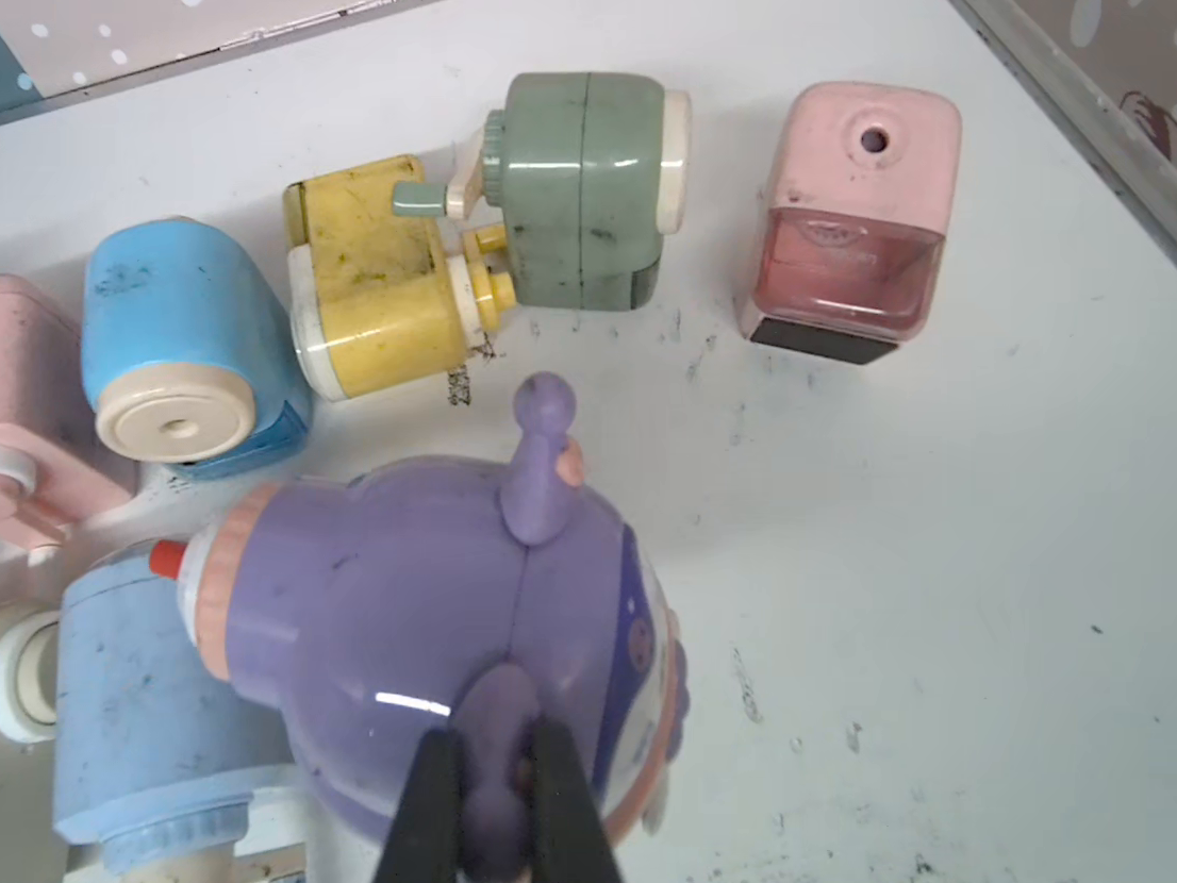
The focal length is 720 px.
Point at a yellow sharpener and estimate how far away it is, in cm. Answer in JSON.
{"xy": [396, 301], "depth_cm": 26.5}
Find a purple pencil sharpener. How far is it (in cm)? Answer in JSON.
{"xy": [417, 598], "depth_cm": 10.0}
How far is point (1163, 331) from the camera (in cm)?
27.2
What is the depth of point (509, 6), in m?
0.409
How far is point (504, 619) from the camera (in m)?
0.098
